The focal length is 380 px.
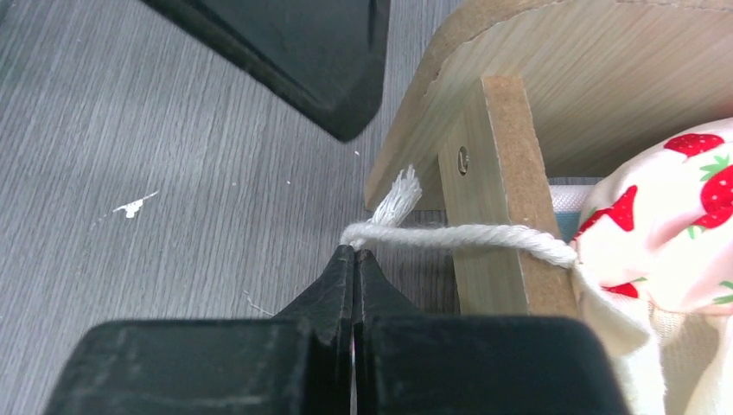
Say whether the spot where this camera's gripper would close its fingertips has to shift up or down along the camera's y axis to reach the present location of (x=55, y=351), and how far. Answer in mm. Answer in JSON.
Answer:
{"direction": "down", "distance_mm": 46}

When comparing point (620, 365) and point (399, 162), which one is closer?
point (620, 365)

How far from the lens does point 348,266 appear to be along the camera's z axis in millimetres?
121

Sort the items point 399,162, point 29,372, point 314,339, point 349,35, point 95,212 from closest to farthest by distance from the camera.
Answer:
point 314,339
point 349,35
point 399,162
point 29,372
point 95,212

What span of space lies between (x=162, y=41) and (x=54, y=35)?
2.37 inches

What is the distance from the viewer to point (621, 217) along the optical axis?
0.291ft

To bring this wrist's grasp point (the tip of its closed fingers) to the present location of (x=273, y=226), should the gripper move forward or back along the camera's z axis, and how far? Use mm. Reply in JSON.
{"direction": "forward", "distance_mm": 57}

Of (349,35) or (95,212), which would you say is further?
(95,212)

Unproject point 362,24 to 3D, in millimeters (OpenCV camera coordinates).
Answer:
(0, -36, 72)

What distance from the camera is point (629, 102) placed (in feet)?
0.401

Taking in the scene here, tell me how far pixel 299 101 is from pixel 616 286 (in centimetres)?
8.4

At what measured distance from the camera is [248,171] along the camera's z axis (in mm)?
214

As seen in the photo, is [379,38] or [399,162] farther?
[399,162]

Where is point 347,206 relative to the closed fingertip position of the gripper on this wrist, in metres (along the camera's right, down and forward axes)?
(-0.006, -0.021, 0.068)

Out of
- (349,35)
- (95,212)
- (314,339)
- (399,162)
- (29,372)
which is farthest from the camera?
(95,212)

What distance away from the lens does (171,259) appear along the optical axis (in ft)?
0.631

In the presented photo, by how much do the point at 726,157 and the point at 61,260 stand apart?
0.862 ft

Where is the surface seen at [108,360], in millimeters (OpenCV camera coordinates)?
(-22, 13, 32)

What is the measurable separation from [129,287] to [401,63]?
0.699ft

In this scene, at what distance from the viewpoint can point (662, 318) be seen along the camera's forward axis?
87 millimetres

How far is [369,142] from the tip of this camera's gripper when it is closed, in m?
0.104

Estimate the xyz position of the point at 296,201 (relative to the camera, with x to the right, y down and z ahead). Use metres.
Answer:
(-0.037, -0.006, 0.213)

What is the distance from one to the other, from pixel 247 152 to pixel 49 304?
0.399 feet

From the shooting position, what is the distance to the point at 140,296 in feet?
0.605

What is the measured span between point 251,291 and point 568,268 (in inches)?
6.01

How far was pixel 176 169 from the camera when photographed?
0.208 metres

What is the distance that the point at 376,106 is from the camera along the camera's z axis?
8.6 cm
